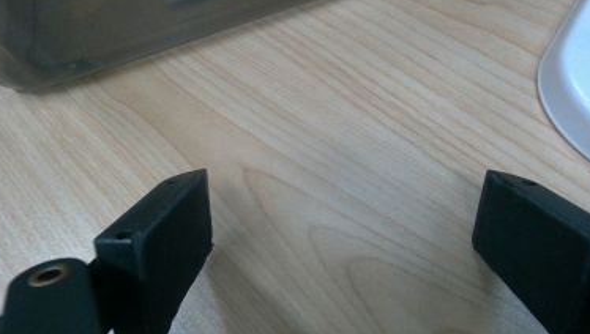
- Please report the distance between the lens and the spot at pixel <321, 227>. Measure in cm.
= 10.6
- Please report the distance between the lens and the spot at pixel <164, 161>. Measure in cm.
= 12.3
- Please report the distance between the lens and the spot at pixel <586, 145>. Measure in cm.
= 10.8
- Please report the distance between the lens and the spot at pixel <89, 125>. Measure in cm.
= 13.5
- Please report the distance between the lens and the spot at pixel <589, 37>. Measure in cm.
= 12.0
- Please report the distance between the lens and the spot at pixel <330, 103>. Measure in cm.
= 13.0
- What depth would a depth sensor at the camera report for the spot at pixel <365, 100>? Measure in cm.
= 12.9
